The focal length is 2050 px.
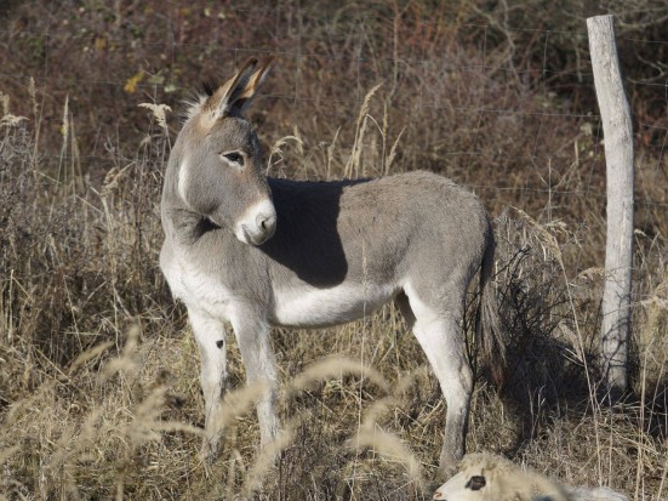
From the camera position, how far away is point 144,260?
38.1 feet

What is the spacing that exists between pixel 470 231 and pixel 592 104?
13031 millimetres

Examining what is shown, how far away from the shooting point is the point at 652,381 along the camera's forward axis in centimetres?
1102

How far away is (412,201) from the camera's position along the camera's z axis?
30.7 ft

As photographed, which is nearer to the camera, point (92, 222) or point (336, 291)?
point (336, 291)

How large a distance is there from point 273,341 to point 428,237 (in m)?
2.17

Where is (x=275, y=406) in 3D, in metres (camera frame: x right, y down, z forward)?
(-0.25, 0.68, 8.86)

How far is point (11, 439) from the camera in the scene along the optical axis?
8925 millimetres

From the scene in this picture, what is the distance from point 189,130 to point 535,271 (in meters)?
2.61

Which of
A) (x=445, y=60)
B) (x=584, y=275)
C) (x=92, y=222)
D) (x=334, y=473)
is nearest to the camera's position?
(x=334, y=473)

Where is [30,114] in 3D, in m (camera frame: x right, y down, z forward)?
(-2.56, -1.15, 17.36)

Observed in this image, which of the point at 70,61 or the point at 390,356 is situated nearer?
the point at 390,356

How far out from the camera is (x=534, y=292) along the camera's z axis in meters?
10.5

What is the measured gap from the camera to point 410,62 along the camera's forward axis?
17136mm

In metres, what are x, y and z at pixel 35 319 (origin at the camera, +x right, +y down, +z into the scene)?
(-1.57, 0.36, 10.79)

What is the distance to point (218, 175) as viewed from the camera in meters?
8.59

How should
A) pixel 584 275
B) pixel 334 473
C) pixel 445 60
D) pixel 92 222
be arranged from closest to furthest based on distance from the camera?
1. pixel 334 473
2. pixel 584 275
3. pixel 92 222
4. pixel 445 60

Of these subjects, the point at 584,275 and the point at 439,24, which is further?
the point at 439,24

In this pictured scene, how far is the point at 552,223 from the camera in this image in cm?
1008

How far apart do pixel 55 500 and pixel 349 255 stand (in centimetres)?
200

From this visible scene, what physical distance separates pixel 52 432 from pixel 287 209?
1.44m

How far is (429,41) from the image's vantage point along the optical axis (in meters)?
18.6

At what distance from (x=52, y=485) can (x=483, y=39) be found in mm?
13318
